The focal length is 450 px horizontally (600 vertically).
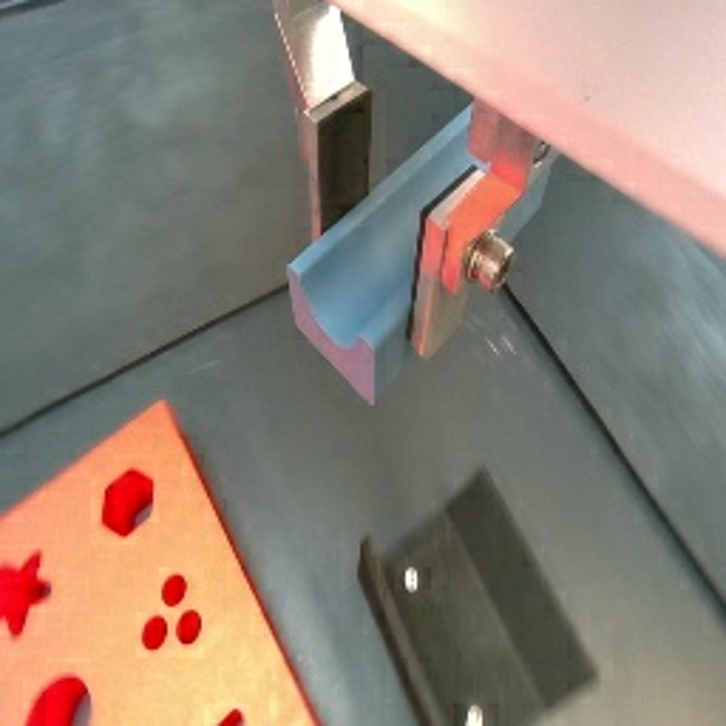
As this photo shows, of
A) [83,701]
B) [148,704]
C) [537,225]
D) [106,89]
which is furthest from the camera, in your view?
[537,225]

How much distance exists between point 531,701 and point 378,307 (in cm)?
26.1

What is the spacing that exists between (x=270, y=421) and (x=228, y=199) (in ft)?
0.49

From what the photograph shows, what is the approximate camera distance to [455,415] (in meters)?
0.38

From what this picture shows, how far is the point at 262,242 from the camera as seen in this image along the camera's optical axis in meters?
0.40

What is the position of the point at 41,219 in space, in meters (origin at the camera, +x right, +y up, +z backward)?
(-0.242, 0.085, -0.340)

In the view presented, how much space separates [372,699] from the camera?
295 millimetres

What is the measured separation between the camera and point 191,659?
25.7cm

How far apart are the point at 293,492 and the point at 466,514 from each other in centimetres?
13.3

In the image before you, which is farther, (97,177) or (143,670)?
(97,177)

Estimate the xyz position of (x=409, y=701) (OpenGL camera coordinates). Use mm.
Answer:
(37, -168, -294)

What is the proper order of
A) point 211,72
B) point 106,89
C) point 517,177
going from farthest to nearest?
point 211,72, point 106,89, point 517,177

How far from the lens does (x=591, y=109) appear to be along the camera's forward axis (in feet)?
0.20

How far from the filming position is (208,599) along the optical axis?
0.27 m

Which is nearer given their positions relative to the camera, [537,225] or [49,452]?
[49,452]

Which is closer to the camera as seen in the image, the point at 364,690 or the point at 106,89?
the point at 364,690

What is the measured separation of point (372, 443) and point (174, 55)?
0.28 meters

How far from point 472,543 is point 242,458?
0.606ft

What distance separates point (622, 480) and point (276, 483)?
11.02 inches

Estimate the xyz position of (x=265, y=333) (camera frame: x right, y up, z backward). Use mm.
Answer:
(-82, 23, -406)

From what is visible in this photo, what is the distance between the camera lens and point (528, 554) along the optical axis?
0.980ft

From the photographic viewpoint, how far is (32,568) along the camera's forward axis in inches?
10.81

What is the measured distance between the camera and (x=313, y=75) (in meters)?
0.12
